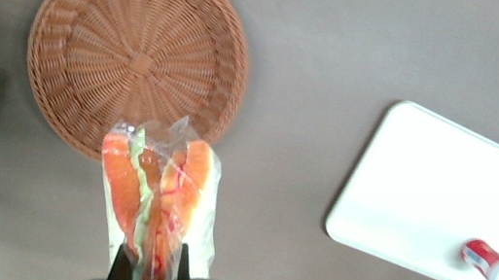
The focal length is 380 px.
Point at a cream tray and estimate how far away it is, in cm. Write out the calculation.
Position in the image: (425, 196)
Opposite edges: (404, 267), (464, 128)
Apparent span = √((464 − 404)² + (267 − 128)²) = 151 px
Real span ≈ 26.8 cm
Distance = focal length × real span ÷ apparent span = 380 × 26.8 ÷ 151 = 67.4 cm
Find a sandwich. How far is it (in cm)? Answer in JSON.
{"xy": [160, 190], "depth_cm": 15.8}
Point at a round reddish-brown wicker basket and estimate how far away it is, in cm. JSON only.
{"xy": [138, 50], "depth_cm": 53.2}
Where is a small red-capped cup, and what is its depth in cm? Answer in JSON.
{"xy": [488, 262], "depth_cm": 63.8}
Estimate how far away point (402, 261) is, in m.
0.671
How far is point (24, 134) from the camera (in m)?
0.564
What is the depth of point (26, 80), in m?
0.545
